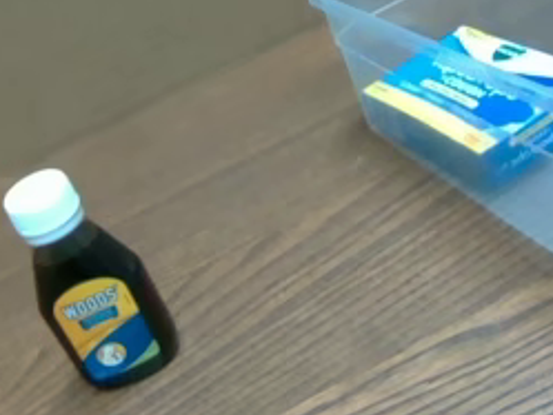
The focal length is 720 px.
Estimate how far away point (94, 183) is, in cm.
54.3
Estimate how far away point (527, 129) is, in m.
0.281
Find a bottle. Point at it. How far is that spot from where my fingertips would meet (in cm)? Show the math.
Where the fingertips would meet: pixel (211, 390), depth ≈ 9.5 cm
Bottle: pixel (105, 311), depth ≈ 32.6 cm
Ahead = object depth - fingertip depth = 32.6 - 9.5 = 23.1 cm
Right of the fingertips ≈ -5.0 cm
Down from the fingertips ≈ 4.6 cm
Straight-line distance = sqrt(ahead^2 + right^2 + down^2) = sqrt(23.1^2 + (-5.0)^2 + 4.6^2) = 24.1 cm
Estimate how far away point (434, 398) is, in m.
0.283
